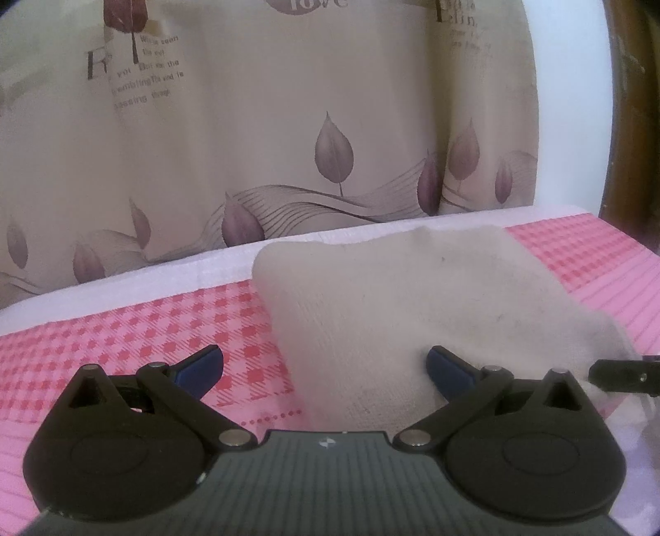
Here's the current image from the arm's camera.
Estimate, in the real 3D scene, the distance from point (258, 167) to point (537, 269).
32.2 cm.
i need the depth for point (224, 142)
33.0 cm.
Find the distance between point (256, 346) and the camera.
24.2 cm.
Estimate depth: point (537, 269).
19.3 cm.
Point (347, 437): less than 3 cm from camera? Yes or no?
No.
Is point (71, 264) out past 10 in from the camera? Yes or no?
Yes.
